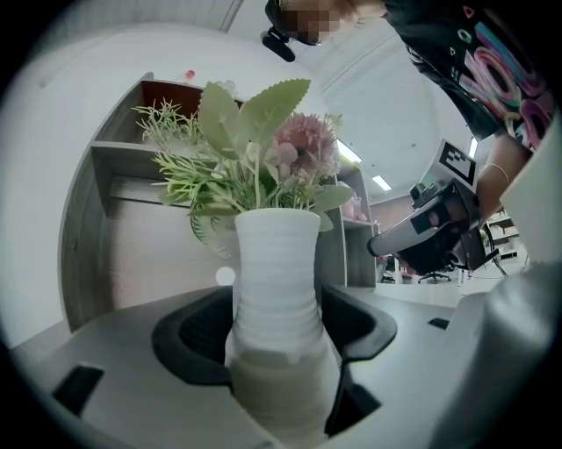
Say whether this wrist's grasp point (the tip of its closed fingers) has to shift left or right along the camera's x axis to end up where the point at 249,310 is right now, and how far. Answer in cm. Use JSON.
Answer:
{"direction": "left", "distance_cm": 2.9}

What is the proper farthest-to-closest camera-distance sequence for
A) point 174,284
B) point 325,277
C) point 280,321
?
point 325,277 → point 174,284 → point 280,321

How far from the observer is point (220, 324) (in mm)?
75

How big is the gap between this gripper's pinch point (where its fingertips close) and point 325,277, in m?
0.368

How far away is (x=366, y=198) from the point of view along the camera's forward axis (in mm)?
547

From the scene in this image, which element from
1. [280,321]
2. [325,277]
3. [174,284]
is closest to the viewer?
[280,321]

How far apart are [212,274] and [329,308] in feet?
0.907

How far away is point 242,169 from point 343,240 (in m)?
0.364

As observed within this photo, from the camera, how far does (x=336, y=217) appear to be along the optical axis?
390 mm

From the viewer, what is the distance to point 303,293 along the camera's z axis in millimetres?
81

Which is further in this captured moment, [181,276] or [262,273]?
[181,276]

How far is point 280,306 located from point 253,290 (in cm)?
2.1

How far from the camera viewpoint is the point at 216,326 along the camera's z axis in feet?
0.230

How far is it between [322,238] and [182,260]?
404 millimetres

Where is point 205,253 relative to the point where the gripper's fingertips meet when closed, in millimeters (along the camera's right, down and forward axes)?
(-182, 16, 170)

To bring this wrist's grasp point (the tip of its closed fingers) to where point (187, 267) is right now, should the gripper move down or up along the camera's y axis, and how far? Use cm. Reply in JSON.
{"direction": "down", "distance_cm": 4.4}

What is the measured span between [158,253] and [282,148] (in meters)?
0.317

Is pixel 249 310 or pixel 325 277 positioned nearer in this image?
pixel 249 310

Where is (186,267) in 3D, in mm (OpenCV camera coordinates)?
(-209, 97, 249)

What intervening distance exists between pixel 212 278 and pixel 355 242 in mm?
574

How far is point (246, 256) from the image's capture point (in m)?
0.089

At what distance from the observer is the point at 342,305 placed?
0.076 m

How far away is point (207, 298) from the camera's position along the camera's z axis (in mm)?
74

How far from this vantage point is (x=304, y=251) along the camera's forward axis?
8.5 cm

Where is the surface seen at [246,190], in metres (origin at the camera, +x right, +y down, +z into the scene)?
(-0.027, -0.025, 0.098)

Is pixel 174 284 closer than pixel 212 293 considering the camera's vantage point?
No

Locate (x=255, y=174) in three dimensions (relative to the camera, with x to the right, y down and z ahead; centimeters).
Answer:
(-1.8, -3.6, 9.2)
